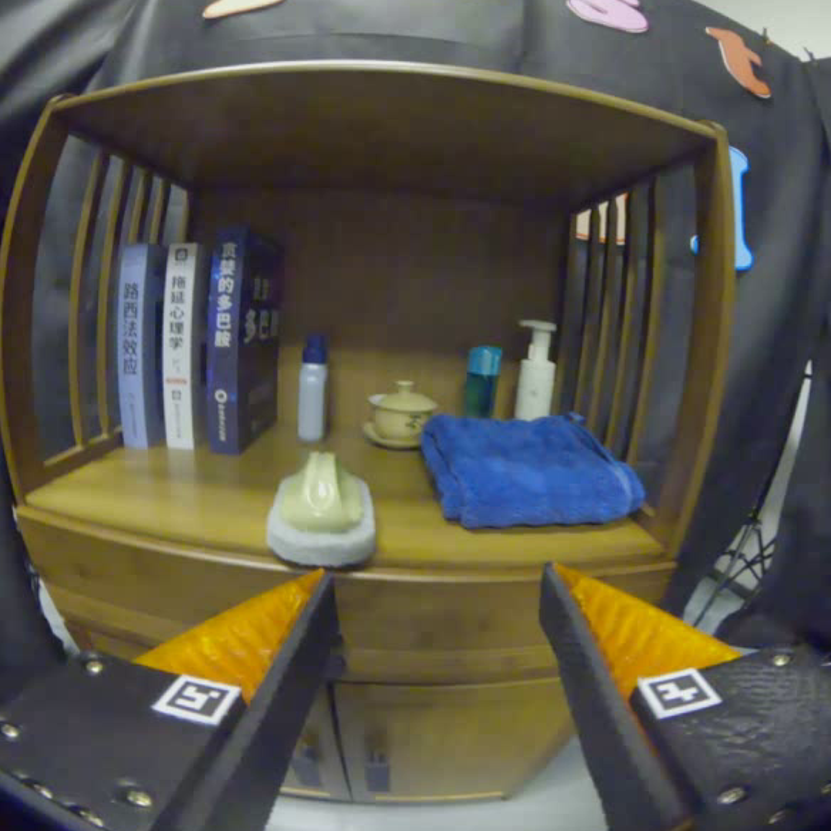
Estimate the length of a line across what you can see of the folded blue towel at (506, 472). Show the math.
Real size: about 17.3 cm
Endpoints: (429, 472), (635, 472)
Size in pixels = 635 - 429 = 206 px
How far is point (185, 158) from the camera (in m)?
0.39
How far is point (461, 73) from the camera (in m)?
0.24
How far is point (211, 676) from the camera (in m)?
0.07
